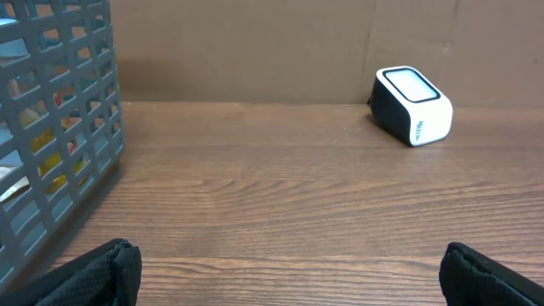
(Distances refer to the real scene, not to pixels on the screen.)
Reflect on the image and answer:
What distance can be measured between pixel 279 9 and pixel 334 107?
20.5 cm

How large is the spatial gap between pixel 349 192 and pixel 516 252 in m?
0.177

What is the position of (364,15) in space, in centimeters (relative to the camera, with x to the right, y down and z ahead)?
(16.3, -24.2, 54.1)

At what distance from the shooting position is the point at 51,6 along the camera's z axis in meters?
0.239

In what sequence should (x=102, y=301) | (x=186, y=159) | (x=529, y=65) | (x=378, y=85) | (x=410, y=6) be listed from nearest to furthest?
1. (x=102, y=301)
2. (x=186, y=159)
3. (x=378, y=85)
4. (x=410, y=6)
5. (x=529, y=65)

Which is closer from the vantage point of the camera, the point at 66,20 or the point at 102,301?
the point at 102,301

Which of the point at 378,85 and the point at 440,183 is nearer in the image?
the point at 440,183

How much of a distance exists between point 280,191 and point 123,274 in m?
0.298

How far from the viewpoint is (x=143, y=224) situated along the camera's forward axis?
13.38 inches

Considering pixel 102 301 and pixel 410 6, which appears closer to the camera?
pixel 102 301

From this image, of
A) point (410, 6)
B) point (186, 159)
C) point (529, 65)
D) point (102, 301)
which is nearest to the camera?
point (102, 301)

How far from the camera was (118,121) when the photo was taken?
378 mm

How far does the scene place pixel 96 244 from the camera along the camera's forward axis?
316 millimetres

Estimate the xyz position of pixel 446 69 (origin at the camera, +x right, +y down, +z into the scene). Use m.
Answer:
(0.336, -0.162, 0.584)

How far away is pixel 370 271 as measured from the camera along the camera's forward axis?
0.287 m

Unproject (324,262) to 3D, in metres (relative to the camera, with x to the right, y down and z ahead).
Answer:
(0.050, 0.103, 0.297)

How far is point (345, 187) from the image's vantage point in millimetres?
393

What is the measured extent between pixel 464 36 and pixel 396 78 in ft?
0.607

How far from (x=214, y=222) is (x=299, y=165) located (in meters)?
0.148

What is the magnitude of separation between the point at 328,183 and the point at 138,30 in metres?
0.448

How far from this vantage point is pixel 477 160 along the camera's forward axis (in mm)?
445

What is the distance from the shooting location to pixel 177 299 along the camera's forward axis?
0.266 metres

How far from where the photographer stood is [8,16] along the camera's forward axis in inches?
8.44
